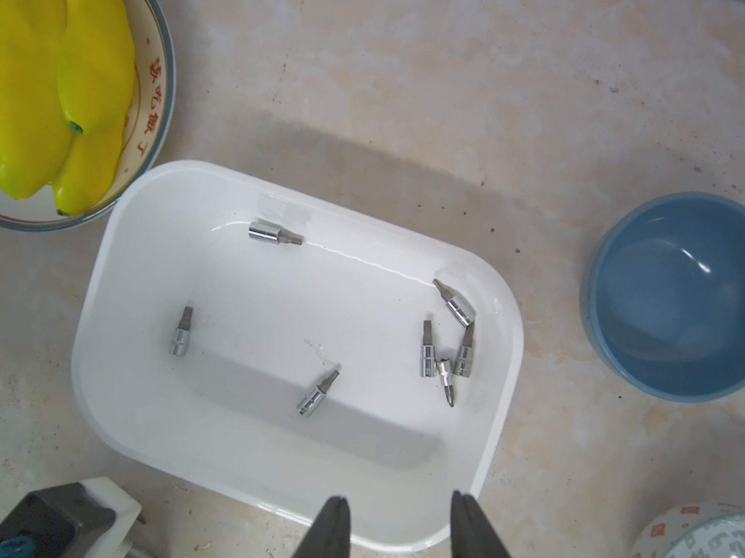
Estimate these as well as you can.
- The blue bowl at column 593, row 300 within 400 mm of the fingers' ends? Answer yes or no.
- Yes.
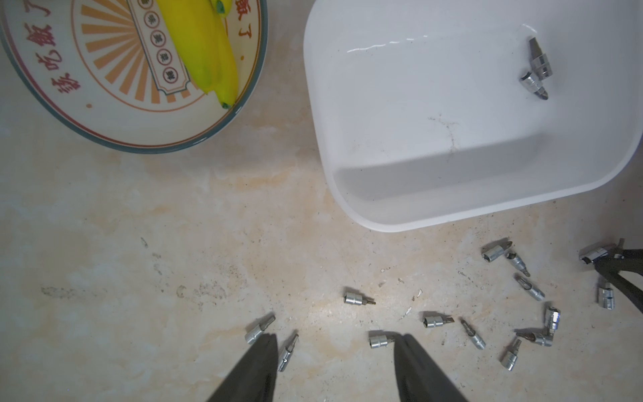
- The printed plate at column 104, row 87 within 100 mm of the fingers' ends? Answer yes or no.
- No.
